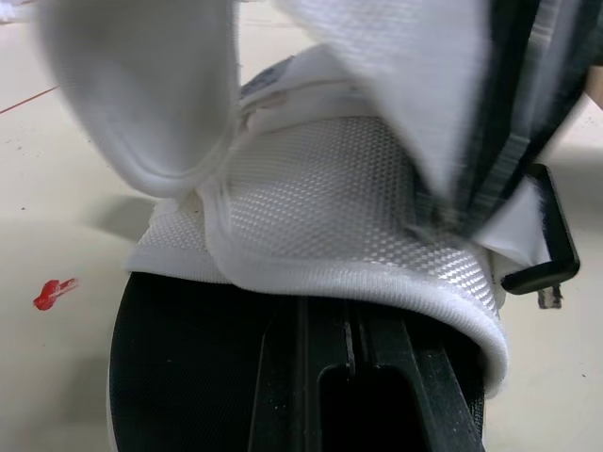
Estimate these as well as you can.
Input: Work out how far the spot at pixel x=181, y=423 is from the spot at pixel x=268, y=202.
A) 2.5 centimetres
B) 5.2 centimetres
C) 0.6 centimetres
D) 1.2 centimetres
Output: B
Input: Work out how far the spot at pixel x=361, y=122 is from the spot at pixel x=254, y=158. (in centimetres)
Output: 2.6 centimetres
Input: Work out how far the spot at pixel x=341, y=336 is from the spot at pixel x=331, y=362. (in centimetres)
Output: 0.5 centimetres
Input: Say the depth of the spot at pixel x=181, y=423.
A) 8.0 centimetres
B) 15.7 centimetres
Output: A
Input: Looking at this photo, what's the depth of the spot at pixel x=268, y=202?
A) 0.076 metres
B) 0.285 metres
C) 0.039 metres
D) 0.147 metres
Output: A
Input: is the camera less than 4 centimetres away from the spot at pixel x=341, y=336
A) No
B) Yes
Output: A
